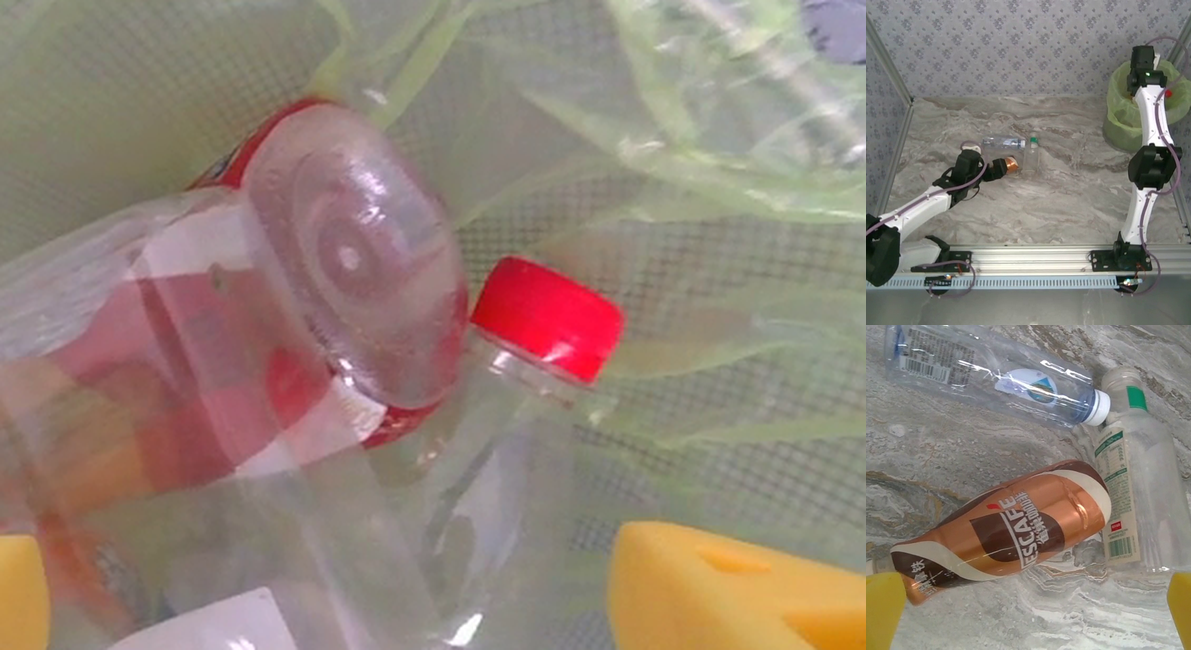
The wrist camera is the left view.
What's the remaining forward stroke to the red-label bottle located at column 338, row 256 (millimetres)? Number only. 86
